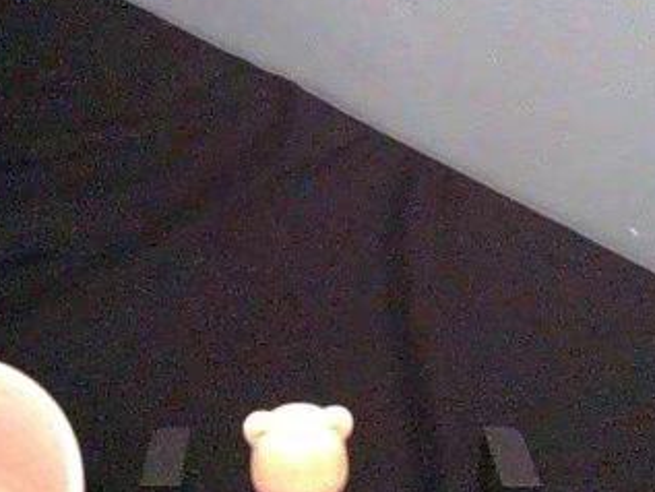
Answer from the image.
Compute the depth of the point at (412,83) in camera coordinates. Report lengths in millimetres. 497 millimeters.
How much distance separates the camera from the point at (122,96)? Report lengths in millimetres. 551 millimeters.
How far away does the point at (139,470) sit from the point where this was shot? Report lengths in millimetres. 333 millimeters.
